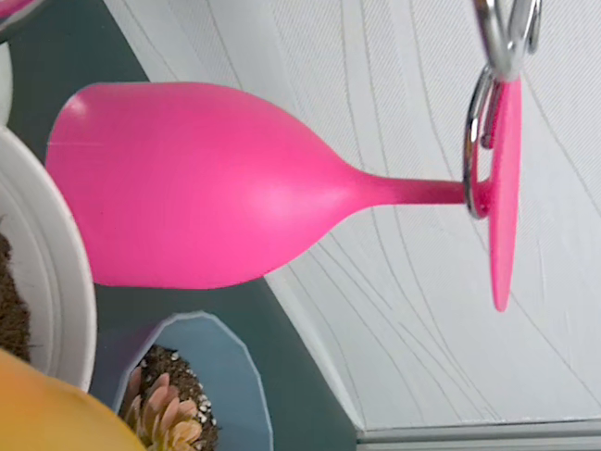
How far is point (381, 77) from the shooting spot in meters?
0.527

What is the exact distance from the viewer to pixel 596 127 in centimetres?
49.7

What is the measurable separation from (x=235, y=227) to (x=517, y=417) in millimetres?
615

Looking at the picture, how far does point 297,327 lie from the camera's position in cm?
70.6

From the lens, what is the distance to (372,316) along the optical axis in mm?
683

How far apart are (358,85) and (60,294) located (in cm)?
35.6

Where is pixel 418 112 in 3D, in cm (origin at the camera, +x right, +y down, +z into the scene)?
(9.7, -8.5, 53.6)

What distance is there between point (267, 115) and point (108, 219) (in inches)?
3.03

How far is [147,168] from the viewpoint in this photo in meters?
0.251

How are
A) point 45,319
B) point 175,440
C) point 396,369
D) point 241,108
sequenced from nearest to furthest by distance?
point 45,319
point 241,108
point 175,440
point 396,369

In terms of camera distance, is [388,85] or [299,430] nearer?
[388,85]

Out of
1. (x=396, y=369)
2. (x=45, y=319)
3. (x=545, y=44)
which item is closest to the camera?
(x=45, y=319)

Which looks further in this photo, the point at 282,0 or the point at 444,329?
the point at 444,329

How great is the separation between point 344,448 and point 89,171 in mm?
627

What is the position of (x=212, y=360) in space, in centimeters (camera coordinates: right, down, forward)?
(-4.9, 7.1, 34.4)

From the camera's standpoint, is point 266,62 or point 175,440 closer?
point 175,440

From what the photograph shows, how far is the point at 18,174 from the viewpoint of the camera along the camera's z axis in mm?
223

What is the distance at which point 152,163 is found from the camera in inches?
9.87

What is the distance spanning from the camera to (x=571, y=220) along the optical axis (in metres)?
0.556

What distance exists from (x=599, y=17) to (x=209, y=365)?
33.9 centimetres

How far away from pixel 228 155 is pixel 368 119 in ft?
1.037

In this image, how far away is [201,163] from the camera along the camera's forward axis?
0.251 meters

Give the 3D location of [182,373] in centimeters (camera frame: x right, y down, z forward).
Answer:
(-6.4, 7.6, 33.1)
